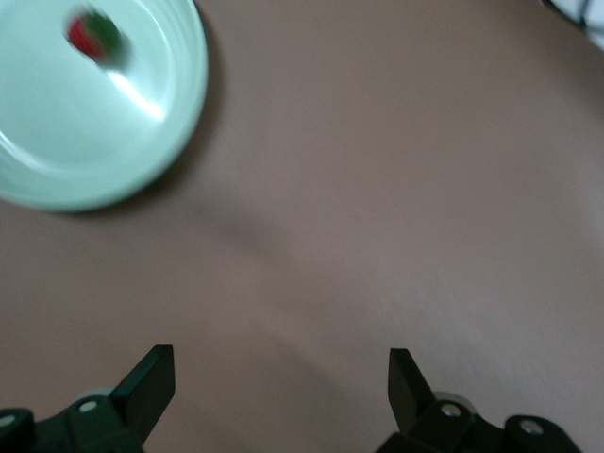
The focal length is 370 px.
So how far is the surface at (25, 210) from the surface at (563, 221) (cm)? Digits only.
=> 41.2
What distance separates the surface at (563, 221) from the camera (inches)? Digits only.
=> 11.3
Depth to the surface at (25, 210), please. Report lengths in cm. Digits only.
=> 26.7
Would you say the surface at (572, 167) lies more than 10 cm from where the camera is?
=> Yep
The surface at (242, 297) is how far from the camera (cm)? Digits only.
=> 27.8
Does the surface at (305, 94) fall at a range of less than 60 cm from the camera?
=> Yep
